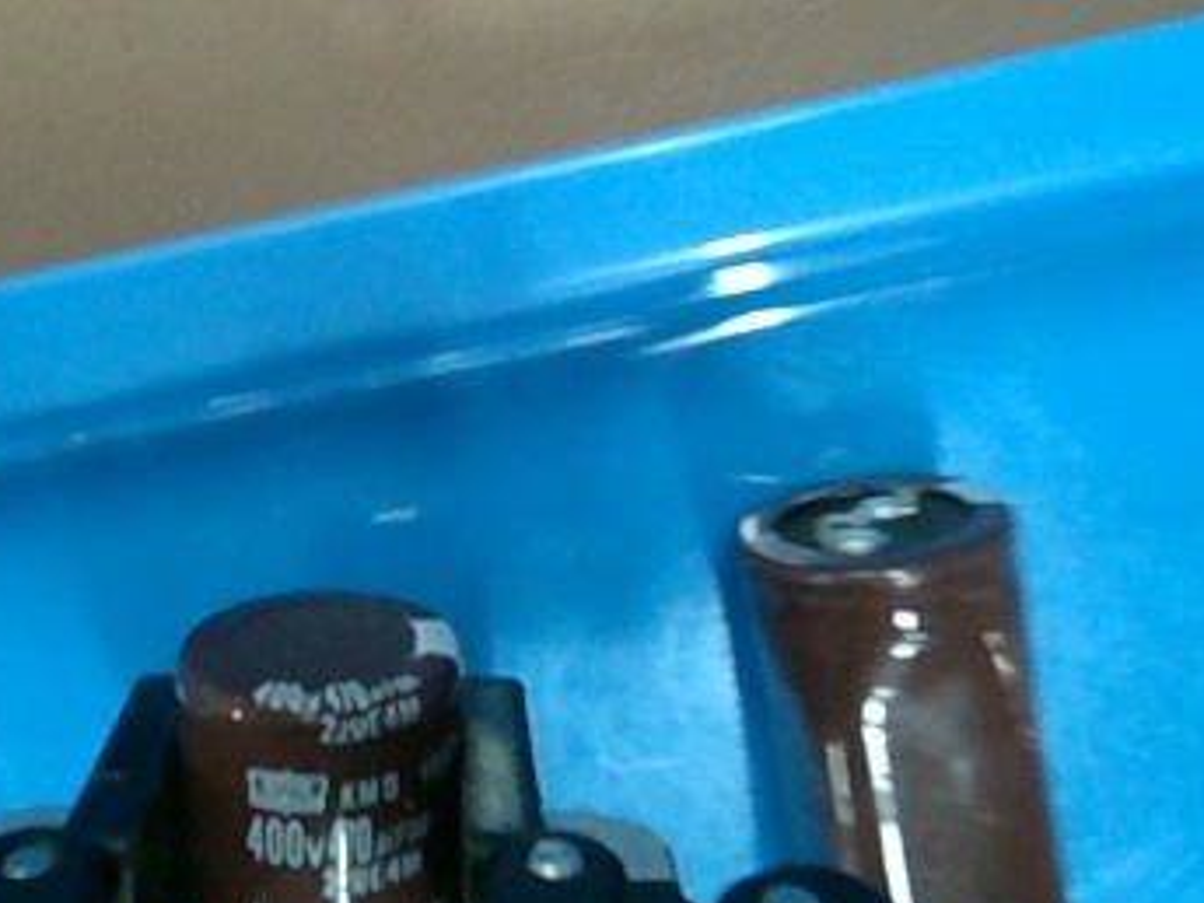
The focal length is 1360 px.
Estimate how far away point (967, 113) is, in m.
0.127
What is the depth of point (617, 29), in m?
0.159
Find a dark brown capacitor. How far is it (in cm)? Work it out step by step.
Location: (883, 575)
Edges: (815, 776), (1037, 744)
Apparent size = sqrt((1037 - 815)^2 + (776 - 744)^2) = 224 px
Physical size ≈ 2.3 cm
Distance from the camera = focal length * physical size / apparent size = 1360 * 2.3 / 224 = 14.0 cm
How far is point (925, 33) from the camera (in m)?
0.156
